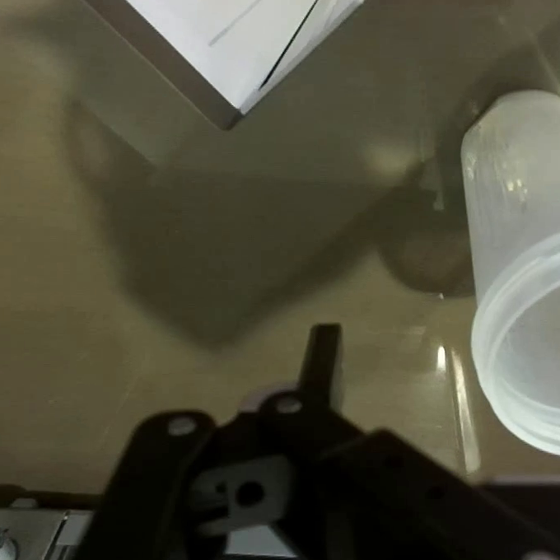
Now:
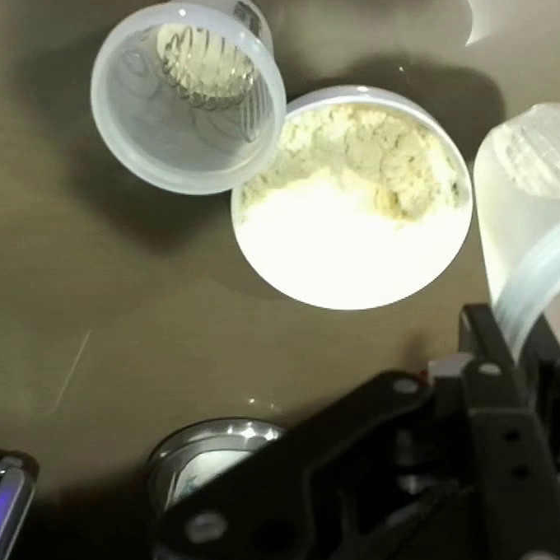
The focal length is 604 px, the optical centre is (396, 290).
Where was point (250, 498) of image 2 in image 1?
on the gripper
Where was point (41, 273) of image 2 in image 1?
hidden
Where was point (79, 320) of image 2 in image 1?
hidden
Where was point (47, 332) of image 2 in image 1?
hidden
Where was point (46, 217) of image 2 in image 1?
hidden
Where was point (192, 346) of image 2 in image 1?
out of view
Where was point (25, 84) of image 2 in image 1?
[488, 97]
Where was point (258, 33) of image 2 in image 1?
out of view
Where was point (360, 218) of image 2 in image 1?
out of view
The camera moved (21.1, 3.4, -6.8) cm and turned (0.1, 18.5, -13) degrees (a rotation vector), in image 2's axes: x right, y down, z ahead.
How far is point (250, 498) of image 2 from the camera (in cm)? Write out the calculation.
Same point in image 1: it moves with the camera, so can't triangulate
Depth: about 9.0 cm
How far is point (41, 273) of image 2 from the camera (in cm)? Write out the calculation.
Same point in image 1: hidden, so can't triangulate
Depth: about 48.4 cm
